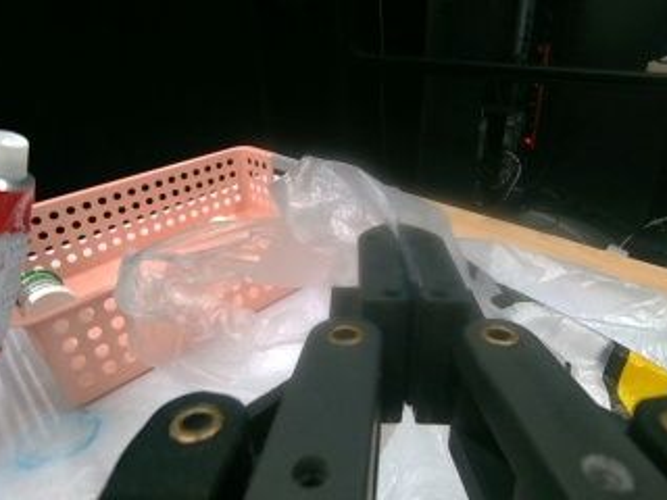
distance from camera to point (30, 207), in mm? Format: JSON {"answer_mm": 208}
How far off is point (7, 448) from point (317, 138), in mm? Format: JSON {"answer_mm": 1262}
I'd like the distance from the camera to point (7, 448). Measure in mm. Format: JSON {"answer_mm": 295}
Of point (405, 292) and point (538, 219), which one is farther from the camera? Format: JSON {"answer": "point (538, 219)"}
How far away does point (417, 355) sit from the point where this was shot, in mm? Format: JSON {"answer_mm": 79}
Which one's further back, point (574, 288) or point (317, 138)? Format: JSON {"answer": "point (317, 138)"}
